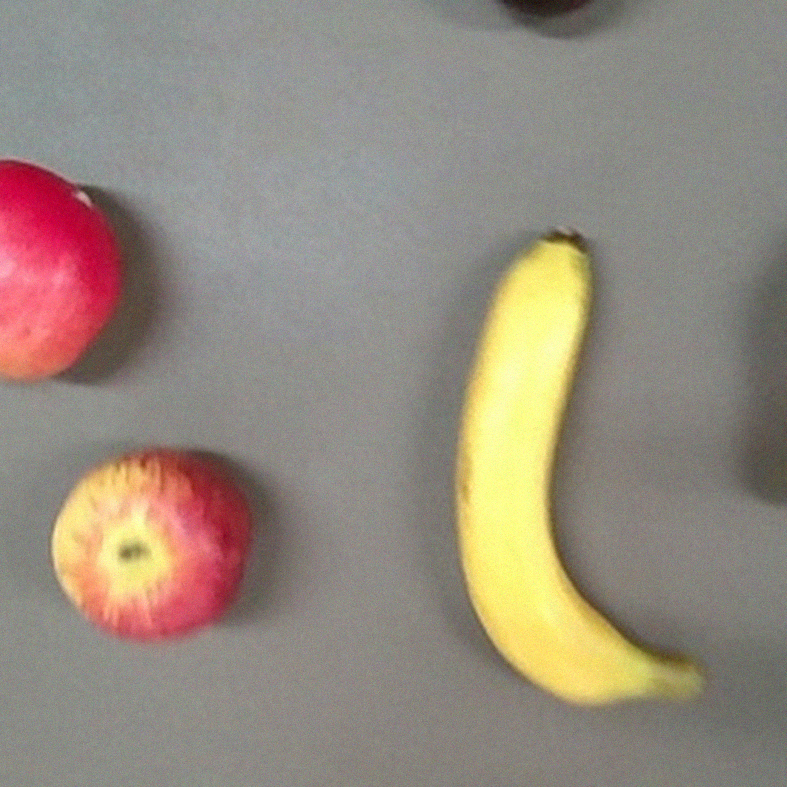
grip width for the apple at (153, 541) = 72 millimeters
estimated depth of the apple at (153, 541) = 406 millimeters
